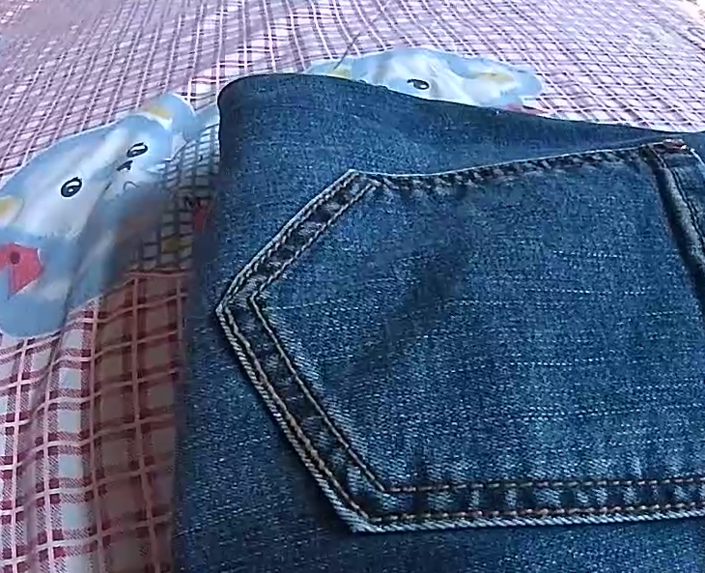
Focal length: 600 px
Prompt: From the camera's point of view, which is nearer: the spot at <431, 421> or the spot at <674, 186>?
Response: spot at <431, 421>

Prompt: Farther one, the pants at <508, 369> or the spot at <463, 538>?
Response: pants at <508, 369>

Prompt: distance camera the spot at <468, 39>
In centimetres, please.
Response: 34.6

